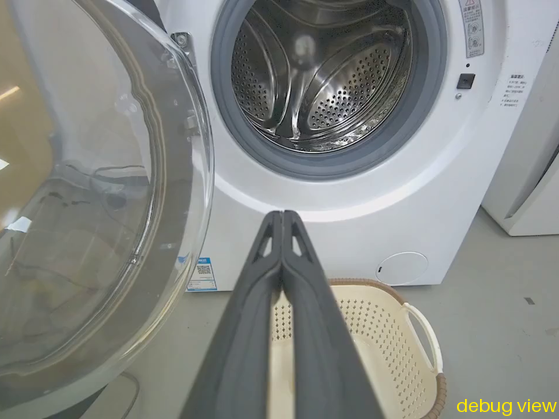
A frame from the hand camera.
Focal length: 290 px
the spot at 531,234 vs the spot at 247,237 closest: spot at 247,237
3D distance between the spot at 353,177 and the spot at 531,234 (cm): 70.0
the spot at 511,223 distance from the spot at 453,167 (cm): 51.5
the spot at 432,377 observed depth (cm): 39.1
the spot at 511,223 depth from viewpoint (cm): 79.4
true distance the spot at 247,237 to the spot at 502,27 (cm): 51.6
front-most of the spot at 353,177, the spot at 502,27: spot at 502,27
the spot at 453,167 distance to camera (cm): 46.9
